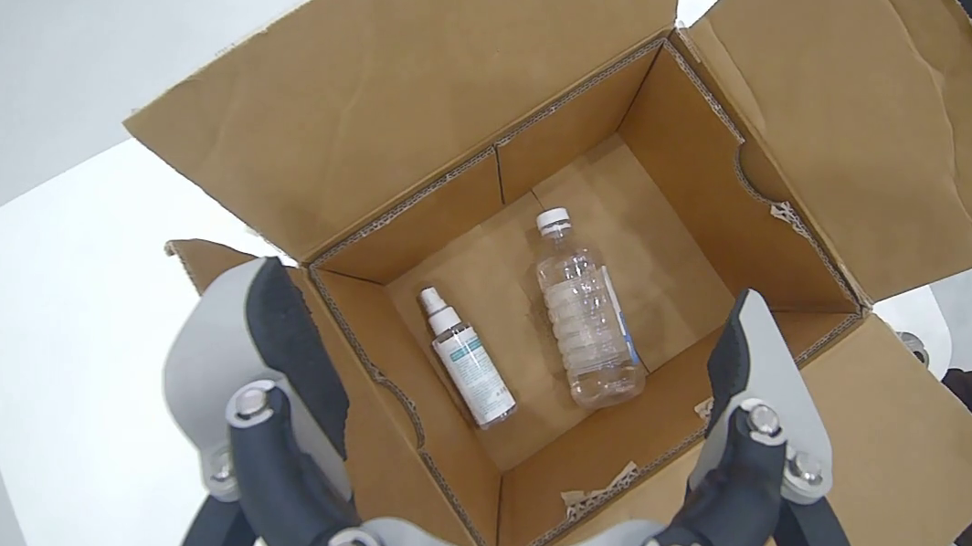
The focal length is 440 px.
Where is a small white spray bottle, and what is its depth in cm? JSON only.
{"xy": [468, 362], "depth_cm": 39.0}
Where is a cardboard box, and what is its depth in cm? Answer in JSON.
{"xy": [723, 225], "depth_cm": 37.4}
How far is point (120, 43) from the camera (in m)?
1.09
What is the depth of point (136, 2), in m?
1.10
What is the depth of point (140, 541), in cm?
40.9
